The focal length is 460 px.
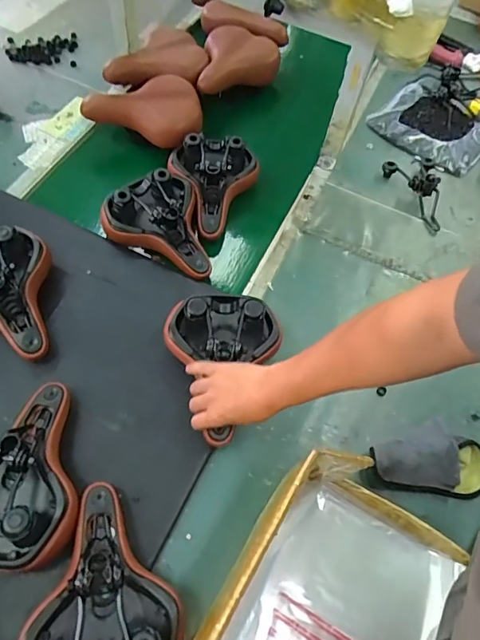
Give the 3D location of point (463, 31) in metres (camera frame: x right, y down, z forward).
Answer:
(0.650, -0.838, 1.347)

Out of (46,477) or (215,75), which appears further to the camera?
(215,75)

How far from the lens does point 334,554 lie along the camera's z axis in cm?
63.8

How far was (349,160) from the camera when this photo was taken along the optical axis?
3.529 ft

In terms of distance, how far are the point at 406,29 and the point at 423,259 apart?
41.7 cm

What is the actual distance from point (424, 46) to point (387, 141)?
304mm

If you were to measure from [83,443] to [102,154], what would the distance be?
0.747m

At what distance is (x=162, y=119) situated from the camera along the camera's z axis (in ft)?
3.305

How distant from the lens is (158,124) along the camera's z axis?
101.1 cm

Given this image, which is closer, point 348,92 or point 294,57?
point 348,92

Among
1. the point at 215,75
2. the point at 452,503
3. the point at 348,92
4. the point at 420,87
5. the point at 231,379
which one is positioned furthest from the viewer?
the point at 420,87

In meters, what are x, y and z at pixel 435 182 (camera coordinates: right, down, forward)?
(0.416, -0.293, 0.985)

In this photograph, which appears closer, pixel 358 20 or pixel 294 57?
pixel 358 20

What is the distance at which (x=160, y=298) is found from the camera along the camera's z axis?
2.801 ft

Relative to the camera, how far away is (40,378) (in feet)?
2.481

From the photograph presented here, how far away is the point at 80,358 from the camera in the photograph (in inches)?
31.17

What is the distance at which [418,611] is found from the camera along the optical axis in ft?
2.017

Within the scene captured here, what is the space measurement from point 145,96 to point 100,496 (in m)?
0.828

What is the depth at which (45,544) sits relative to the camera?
0.610 meters

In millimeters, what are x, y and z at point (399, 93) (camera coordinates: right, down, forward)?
(403, -573, 1175)

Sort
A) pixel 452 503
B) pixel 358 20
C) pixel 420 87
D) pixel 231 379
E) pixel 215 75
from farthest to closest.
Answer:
1. pixel 420 87
2. pixel 215 75
3. pixel 358 20
4. pixel 452 503
5. pixel 231 379

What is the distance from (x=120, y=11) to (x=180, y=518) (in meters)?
1.095

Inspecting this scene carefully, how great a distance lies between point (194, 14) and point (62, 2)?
43.4 centimetres
